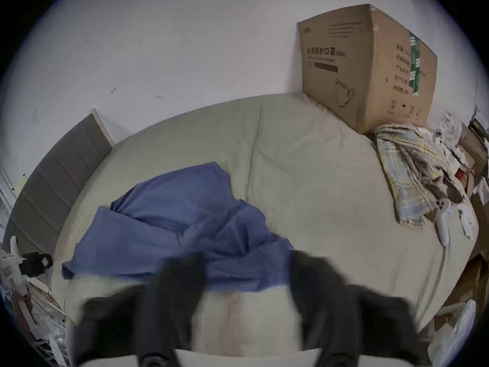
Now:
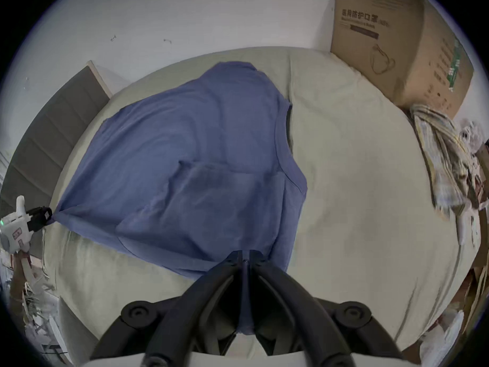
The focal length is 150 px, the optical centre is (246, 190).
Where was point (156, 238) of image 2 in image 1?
[157, 268]
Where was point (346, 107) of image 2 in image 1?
[303, 154]
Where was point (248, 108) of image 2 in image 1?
[220, 172]
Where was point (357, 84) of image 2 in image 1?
[320, 124]
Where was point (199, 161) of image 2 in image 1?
[185, 216]
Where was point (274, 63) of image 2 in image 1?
[247, 119]
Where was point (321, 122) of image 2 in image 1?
[277, 175]
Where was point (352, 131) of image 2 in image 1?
[304, 177]
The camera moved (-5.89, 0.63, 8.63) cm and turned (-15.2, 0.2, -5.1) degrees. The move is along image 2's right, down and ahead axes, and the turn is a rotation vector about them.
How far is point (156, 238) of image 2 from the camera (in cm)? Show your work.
Match in image 1: (157, 268)
Lens distortion: too large to triangulate
Depth by eye ~ 15.0 cm
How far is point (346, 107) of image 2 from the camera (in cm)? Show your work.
Match in image 1: (303, 154)
Lens distortion: too large to triangulate
Depth by eye ~ 25.1 cm
